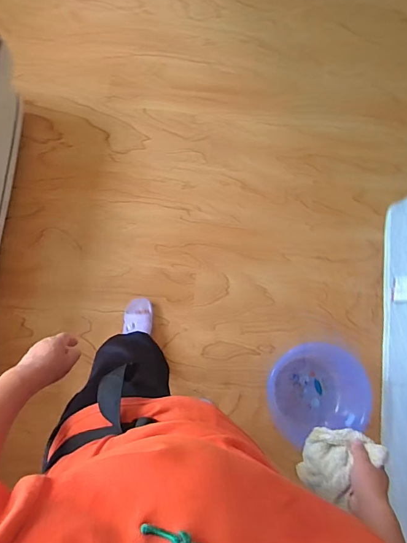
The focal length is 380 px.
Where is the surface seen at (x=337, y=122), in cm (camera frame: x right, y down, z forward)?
(47.7, -53.5, 139.7)

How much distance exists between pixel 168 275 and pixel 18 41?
3.384 ft

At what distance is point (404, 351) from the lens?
4.175ft

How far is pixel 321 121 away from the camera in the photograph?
4.650 ft

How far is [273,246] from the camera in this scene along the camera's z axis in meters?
1.39

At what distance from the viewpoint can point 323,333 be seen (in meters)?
1.35

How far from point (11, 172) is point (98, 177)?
0.930ft

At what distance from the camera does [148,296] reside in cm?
128.3

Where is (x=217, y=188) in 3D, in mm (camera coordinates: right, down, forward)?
(48, -300, 1376)

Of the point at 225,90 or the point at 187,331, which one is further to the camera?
the point at 225,90

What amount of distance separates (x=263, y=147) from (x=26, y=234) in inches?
35.88

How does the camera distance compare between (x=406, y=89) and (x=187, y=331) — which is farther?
(x=406, y=89)

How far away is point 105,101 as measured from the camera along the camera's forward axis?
54.44 inches

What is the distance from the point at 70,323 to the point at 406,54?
4.993ft

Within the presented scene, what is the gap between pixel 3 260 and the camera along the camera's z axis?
1218 mm

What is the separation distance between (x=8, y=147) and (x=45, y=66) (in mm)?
409

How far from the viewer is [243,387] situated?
129.0 centimetres

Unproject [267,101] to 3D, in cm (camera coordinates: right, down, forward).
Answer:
(23.9, -64.2, 144.5)

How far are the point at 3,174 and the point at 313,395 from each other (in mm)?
1240

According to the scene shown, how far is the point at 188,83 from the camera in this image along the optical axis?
4.664 ft
